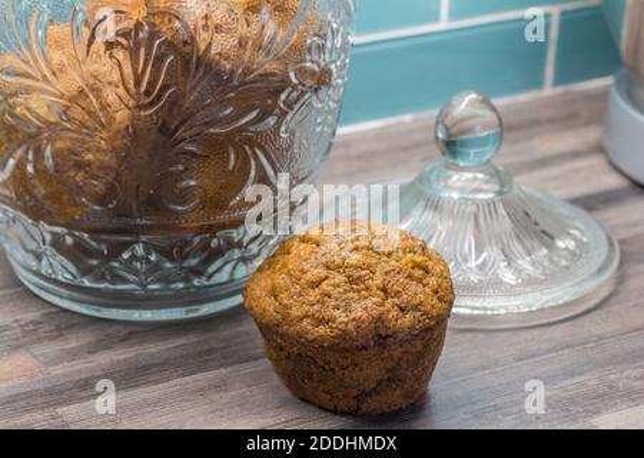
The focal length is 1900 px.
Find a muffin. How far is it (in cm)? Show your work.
Position in the image: (354, 317)
Edges: (248, 285), (442, 342)
Size in the image = sqrt((442 - 248)**2 + (342 - 285)**2) = 202 px
Real size ~ 7.3 cm
Distance from the camera = focal length * real size / size in the image = 1900 * 7.3 / 202 = 68.7 cm
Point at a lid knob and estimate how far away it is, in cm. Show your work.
Position in the image: (470, 130)
Edges: (468, 166), (470, 92)
Size in the image = sqrt((470 - 468)**2 + (166 - 92)**2) = 74 px
Real size ~ 3.0 cm
Distance from the camera = focal length * real size / size in the image = 1900 * 3.0 / 74 = 77.0 cm
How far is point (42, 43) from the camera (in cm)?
70.3
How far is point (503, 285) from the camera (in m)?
0.76
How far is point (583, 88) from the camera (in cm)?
98.4
